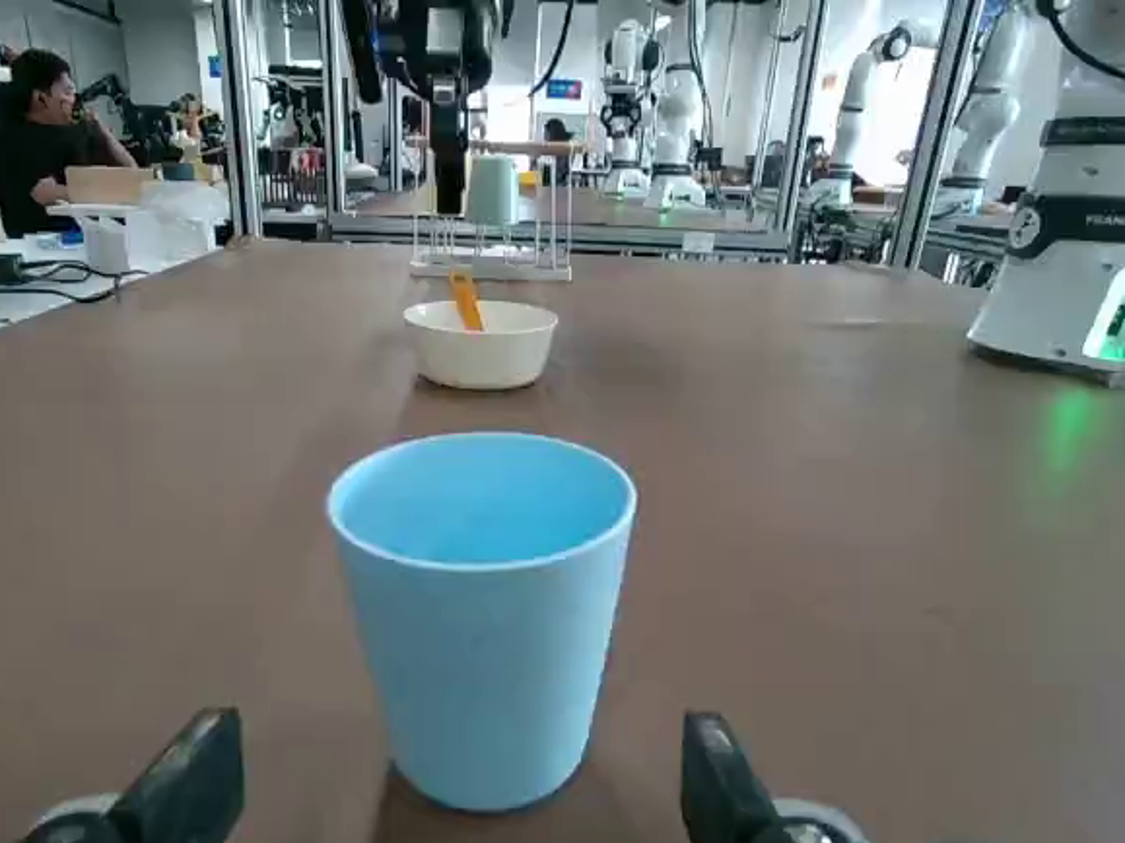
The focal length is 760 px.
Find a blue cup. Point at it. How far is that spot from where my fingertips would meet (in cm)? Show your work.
Where the fingertips would meet: at (466, 721), depth ≈ 15.6 cm
Blue cup: at (484, 542), depth ≈ 23.0 cm
Ahead = object depth - fingertip depth = 23.0 - 15.6 = 7.4 cm
Right of the fingertips ≈ 0.2 cm
Down from the fingertips ≈ -3.1 cm
Total distance = √(ahead² + right² + down²) = √(7.4² + 0.2² + (-3.1)²) = 8.0 cm
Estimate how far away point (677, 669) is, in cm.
26.5
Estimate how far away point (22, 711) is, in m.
0.231
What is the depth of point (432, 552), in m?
0.224
